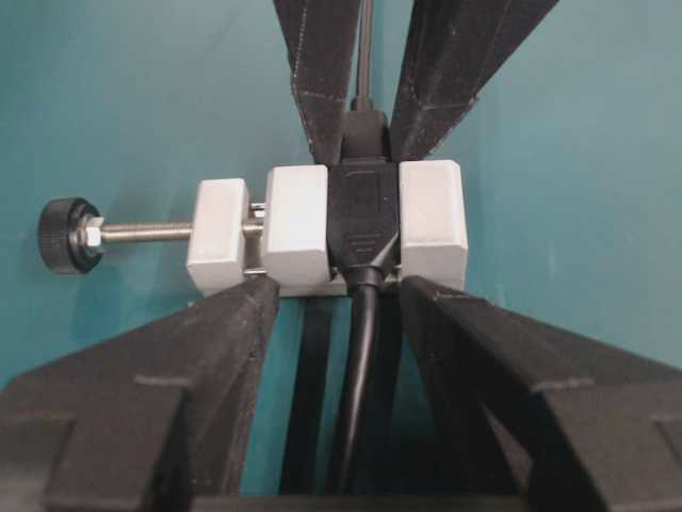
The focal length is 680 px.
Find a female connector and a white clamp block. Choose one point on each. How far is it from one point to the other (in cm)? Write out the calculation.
Female connector: pixel (362, 218), depth ≈ 15.3 cm
White clamp block: pixel (432, 225), depth ≈ 14.8 cm
Offset across the image ≈ 1.5 cm
Depth offset = 15.3 − 14.8 = 0.5 cm
Straight-line distance = √(offset across the image² + depth offset²) = √(1.5² + 0.5²) = 1.6 cm
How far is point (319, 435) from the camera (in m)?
0.154
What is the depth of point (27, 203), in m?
0.198
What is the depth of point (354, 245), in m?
0.150
